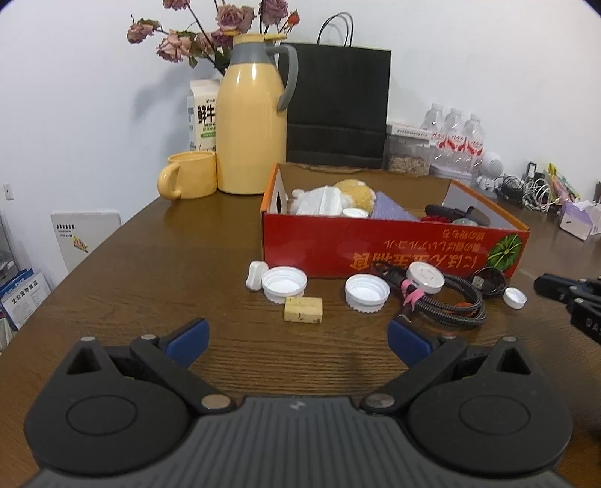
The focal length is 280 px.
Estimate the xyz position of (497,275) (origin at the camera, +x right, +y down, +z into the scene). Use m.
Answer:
(0.236, 0.029, 0.271)

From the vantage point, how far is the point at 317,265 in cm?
27.6

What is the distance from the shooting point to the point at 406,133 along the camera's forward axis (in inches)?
21.02

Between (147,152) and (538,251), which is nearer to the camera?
(538,251)

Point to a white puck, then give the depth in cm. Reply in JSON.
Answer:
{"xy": [426, 277], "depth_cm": 25.4}

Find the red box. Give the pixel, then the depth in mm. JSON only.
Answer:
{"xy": [394, 252], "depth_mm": 269}

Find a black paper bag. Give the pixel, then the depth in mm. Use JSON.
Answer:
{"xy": [338, 109], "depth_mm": 566}

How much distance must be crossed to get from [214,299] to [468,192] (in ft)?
1.381

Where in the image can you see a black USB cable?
[488, 280]

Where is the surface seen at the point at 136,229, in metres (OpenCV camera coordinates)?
(-0.245, -0.031, 0.374)

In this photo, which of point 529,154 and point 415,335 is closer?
point 415,335

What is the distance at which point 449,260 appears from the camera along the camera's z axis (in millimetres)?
277

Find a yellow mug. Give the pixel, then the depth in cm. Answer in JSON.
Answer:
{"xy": [190, 175], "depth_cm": 46.8}

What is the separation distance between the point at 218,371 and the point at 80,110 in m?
0.995

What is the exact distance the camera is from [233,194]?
0.513 m

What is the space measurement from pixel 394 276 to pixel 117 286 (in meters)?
0.288

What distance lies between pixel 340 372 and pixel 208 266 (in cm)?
18.5

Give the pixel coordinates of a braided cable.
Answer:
(447, 306)

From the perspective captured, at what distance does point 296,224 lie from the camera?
0.253 meters

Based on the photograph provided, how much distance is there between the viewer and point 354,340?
21.3 centimetres

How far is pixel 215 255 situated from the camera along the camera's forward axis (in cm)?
31.9

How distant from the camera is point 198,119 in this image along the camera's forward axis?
515 mm

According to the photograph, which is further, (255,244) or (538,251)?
(538,251)
